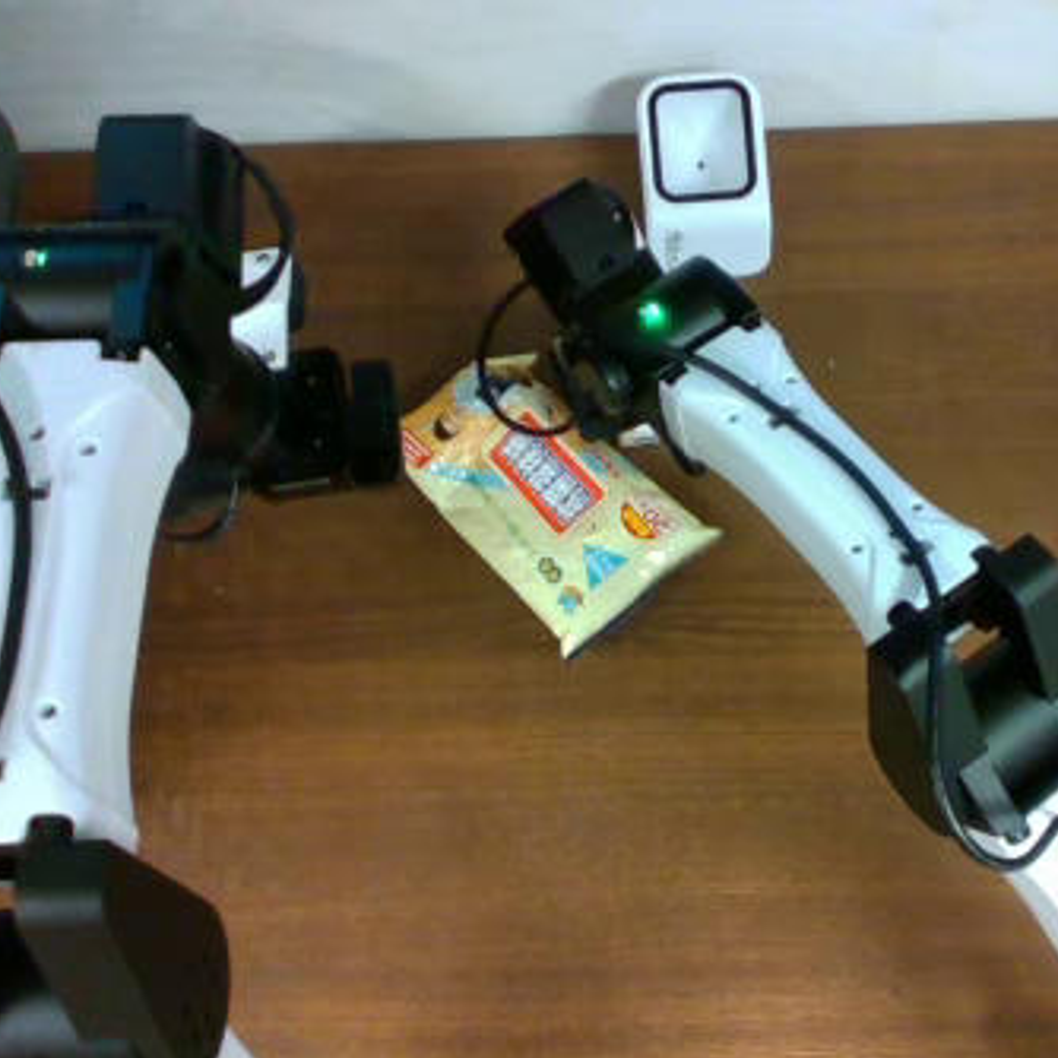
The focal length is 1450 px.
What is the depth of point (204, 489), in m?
0.690
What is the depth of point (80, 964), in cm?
43.4
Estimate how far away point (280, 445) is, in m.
0.682
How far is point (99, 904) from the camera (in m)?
0.420
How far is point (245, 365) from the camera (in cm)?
62.7
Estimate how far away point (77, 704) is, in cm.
45.4
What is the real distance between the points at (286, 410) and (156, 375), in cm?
16.9
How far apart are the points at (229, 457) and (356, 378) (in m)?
0.094
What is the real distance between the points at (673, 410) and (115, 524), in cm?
28.3
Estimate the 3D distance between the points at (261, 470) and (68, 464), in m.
0.200
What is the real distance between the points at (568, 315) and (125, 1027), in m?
0.445
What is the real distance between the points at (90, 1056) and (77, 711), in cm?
11.4
